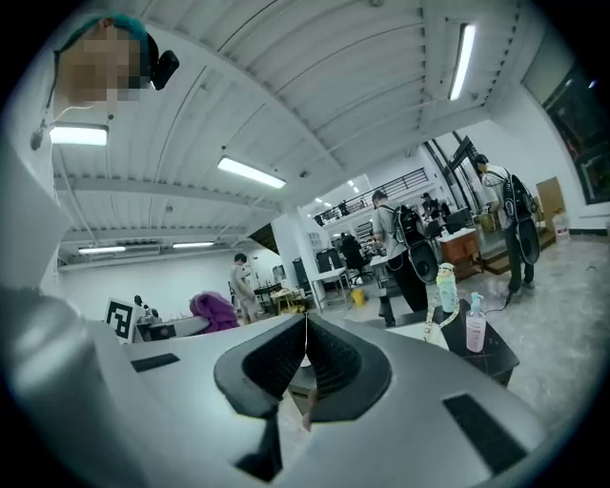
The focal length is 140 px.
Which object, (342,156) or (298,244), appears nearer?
(342,156)

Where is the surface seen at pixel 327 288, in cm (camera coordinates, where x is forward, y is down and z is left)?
(347.3, 112.9, -51.2)

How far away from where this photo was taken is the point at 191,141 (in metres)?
1.218

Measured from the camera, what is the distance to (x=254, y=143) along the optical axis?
1.675m

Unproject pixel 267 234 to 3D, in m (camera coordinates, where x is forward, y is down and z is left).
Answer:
(4.524, -0.255, 1.261)

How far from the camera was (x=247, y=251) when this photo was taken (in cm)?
446.8

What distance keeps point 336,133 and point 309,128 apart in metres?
0.505

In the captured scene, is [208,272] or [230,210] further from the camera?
[208,272]

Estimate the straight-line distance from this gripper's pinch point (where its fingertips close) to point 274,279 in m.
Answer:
4.692

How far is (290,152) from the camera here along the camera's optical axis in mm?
2082

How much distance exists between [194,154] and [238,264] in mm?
1952

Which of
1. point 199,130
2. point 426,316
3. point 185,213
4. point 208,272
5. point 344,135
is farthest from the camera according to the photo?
point 208,272

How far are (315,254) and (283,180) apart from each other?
83.77 inches

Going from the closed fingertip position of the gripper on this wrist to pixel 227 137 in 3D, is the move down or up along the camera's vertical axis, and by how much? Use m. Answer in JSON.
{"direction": "up", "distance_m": 1.347}

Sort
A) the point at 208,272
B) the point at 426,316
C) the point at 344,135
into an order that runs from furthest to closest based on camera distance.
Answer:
1. the point at 208,272
2. the point at 344,135
3. the point at 426,316

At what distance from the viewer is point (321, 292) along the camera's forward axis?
10.562 feet

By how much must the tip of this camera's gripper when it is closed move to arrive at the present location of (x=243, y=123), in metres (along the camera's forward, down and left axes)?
(1.205, -1.439, 0.725)

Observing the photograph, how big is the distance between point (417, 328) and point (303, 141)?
2.457 m

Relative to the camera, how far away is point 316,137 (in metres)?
1.800

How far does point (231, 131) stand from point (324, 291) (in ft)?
11.172

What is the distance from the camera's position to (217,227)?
377.7cm

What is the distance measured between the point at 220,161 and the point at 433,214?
5.189 m

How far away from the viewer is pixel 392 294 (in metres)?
2.524

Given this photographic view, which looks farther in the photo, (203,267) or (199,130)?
(203,267)

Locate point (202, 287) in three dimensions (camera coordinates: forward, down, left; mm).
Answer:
(3849, 1394, 3262)

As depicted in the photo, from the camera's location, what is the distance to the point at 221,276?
171.51 inches

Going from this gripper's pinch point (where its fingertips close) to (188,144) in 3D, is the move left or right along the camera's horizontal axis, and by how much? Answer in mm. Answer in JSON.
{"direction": "left", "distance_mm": 1407}
